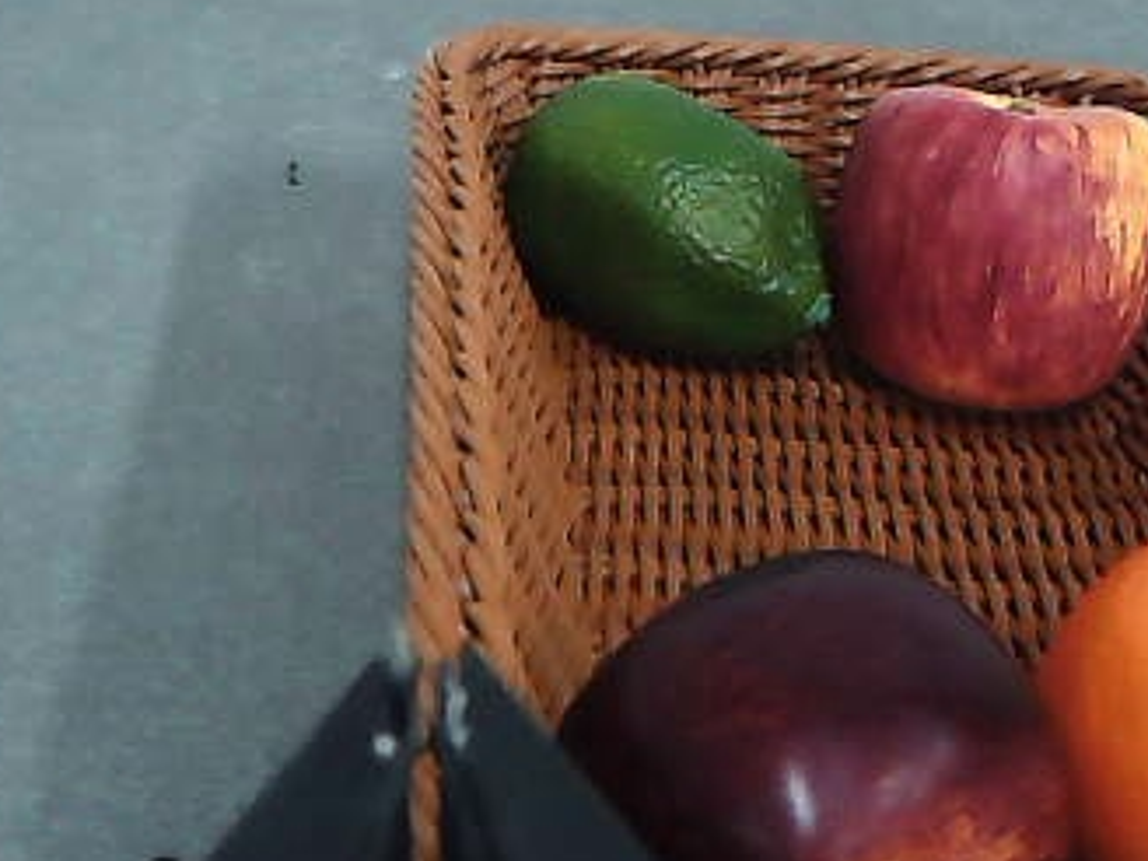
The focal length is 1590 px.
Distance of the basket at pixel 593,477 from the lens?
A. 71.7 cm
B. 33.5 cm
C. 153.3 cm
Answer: B
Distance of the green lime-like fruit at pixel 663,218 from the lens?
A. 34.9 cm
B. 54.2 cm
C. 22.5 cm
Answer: A
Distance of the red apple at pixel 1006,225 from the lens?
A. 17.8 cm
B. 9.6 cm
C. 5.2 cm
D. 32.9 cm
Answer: D
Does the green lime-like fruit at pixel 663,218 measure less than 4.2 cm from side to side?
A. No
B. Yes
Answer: A
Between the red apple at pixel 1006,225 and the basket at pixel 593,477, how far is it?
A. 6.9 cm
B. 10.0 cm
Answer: B
